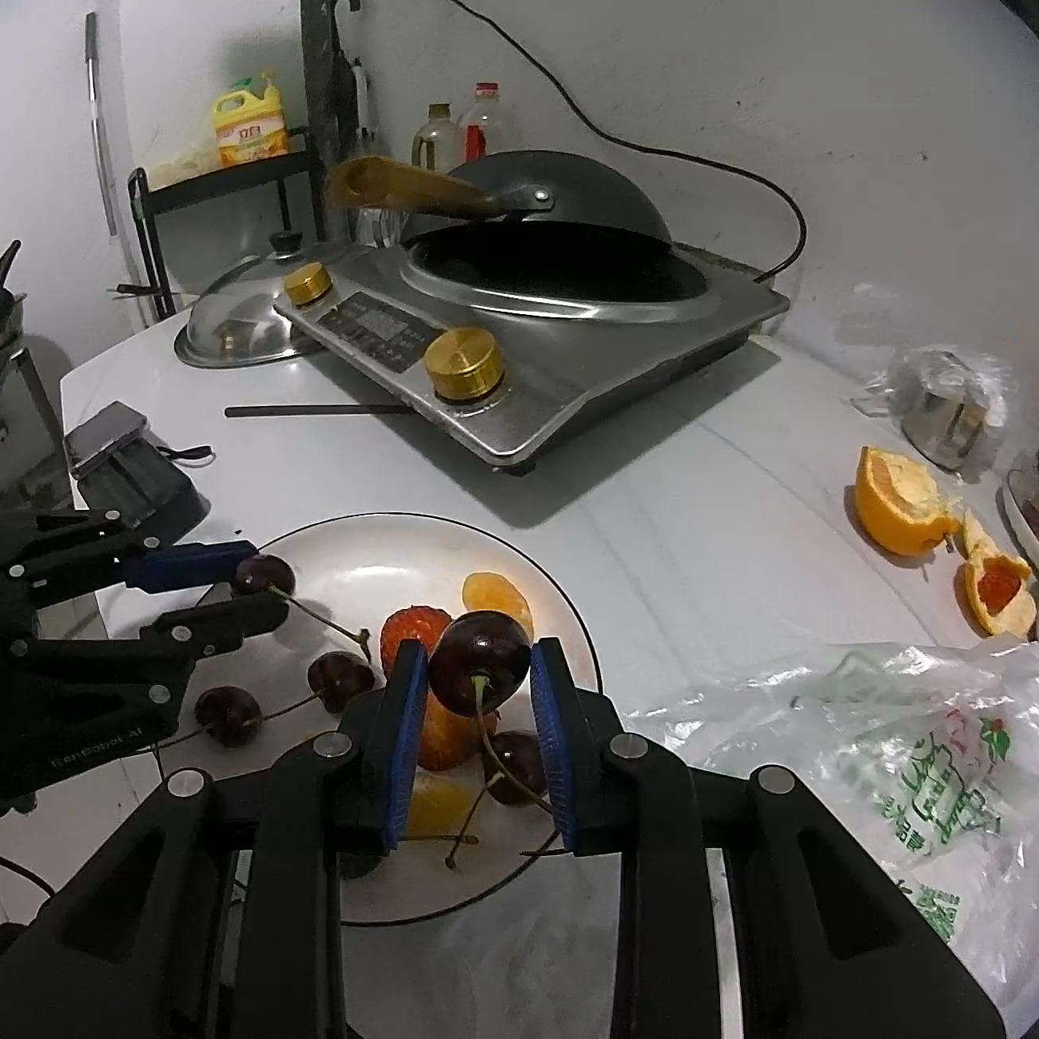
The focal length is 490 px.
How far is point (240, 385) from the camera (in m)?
0.416
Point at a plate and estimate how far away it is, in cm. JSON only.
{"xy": [375, 564], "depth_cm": 24.2}
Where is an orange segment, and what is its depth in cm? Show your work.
Position in the image: (486, 590)
Endpoints: (463, 583), (531, 614)
Size in pixels = sqrt((531 - 463)^2 + (614 - 583)^2) = 75 px
Physical size: about 3.5 cm
Depth = focal length * physical size / size in pixels = 490 * 3.5 / 75 = 22.9 cm
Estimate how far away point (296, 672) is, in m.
0.207
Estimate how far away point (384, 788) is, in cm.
7.1
